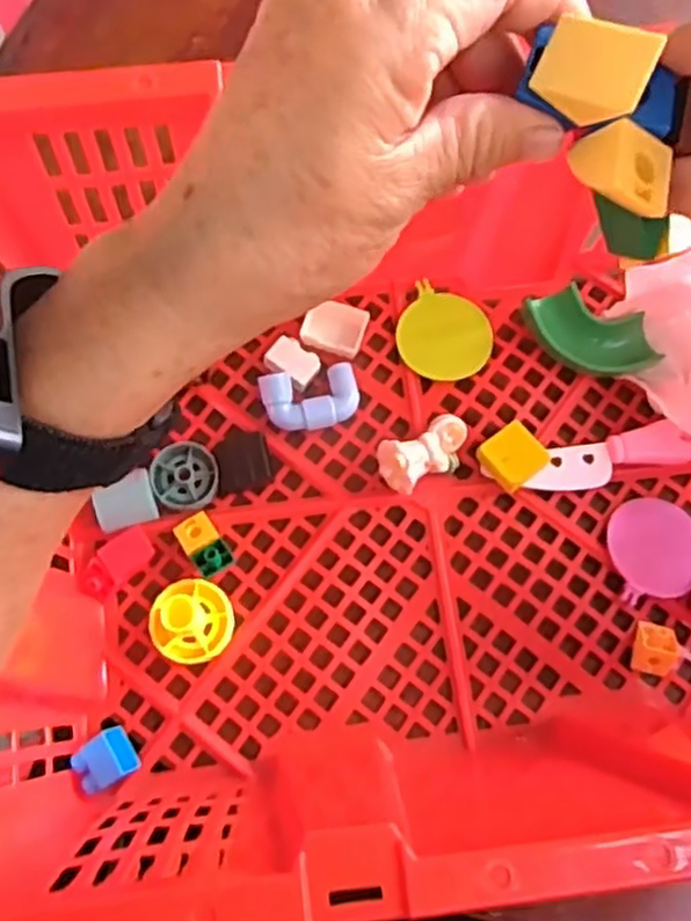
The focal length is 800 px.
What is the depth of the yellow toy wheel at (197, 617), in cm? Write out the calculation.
Edge pixels: (192, 578), (192, 668)
Real span: about 4.8 cm
Span in pixels = 668 - 578 = 90 px
Depth = focal length * real span / span in pixels = 800 * 4.8 / 90 = 42.7 cm
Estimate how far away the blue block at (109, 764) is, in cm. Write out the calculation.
Edge pixels: (77, 783), (134, 743)
Real span: about 3.6 cm
Span in pixels = sqrt((134 - 77)^2 + (783 - 743)^2) = 70 px
Depth = focal length * real span / span in pixels = 800 * 3.6 / 70 = 41.1 cm
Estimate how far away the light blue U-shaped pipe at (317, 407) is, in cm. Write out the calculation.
Edge pixels: (262, 406), (359, 392)
Real span: about 5.9 cm
Span in pixels = sqrt((359 - 262)^2 + (406 - 392)^2) = 98 px
Depth = focal length * real span / span in pixels = 800 * 5.9 / 98 = 48.2 cm
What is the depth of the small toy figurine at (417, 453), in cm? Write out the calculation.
Edge pixels: (378, 474), (467, 429)
Real span: about 5.8 cm
Span in pixels = sqrt((467 - 378)^2 + (474 - 429)^2) = 100 px
Depth = focal length * real span / span in pixels = 800 * 5.8 / 100 = 46.4 cm
